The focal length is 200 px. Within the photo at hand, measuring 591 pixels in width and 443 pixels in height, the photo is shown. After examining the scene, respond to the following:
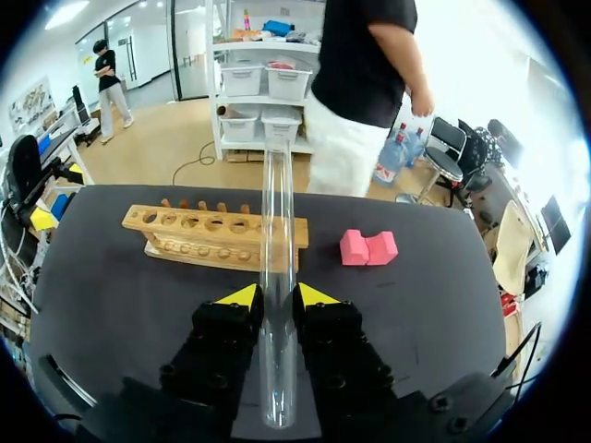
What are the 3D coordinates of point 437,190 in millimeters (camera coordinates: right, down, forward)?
(1716, -272, 1676)

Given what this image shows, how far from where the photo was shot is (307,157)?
1711mm

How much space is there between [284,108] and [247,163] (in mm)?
576

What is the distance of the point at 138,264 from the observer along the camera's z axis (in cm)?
24.3

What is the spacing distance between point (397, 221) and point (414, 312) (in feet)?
0.61

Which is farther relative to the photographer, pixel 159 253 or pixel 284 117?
pixel 284 117

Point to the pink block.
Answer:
(363, 247)

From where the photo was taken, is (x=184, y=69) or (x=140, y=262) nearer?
(x=140, y=262)

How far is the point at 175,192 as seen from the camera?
34.4 cm

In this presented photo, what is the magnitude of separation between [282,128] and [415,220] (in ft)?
4.13

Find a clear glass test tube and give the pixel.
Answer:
(276, 221)

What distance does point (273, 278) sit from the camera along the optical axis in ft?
0.33

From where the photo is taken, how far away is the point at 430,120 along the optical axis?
1526 millimetres

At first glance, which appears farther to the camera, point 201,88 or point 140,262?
point 201,88

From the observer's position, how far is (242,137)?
4.830 ft

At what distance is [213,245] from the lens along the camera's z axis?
0.871 ft

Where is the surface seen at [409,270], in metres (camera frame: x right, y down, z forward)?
(0.221, 0.098, 0.281)

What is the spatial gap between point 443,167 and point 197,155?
6.590ft

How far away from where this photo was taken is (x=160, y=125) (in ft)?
6.73

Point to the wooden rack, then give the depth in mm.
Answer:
(213, 234), 200 mm
